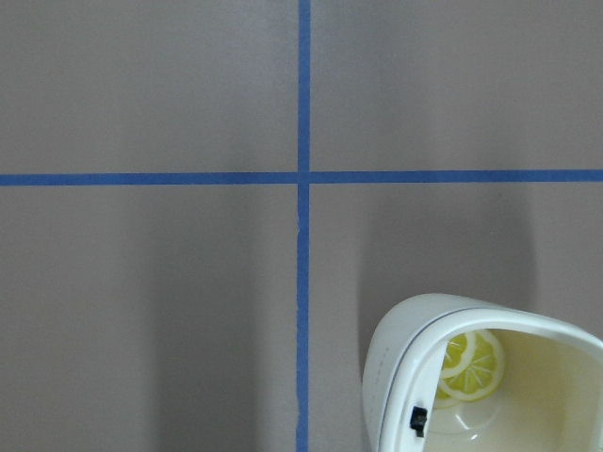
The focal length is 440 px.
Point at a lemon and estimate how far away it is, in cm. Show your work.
Location: (476, 381)
Endpoints: (458, 398), (498, 341)
Size in pixels = sqrt((498 - 458)^2 + (398 - 341)^2) = 70 px
Physical size ≈ 5.5 cm
Depth = focal length * physical size / size in pixels = 440 * 5.5 / 70 = 34.6 cm
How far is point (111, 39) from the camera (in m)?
0.38
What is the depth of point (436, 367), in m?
0.23
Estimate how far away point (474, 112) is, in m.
0.37
